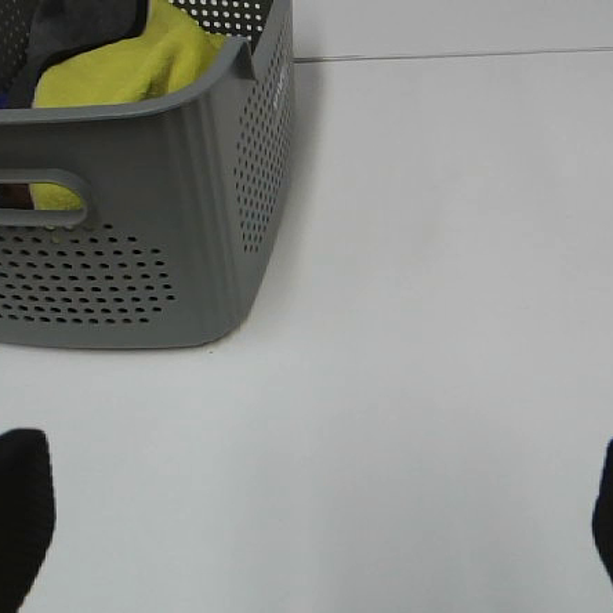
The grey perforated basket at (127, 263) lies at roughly 37.5 cm from the camera.
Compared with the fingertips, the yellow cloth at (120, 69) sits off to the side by 13.2 cm left.
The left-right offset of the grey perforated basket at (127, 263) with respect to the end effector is 10.8 cm left.
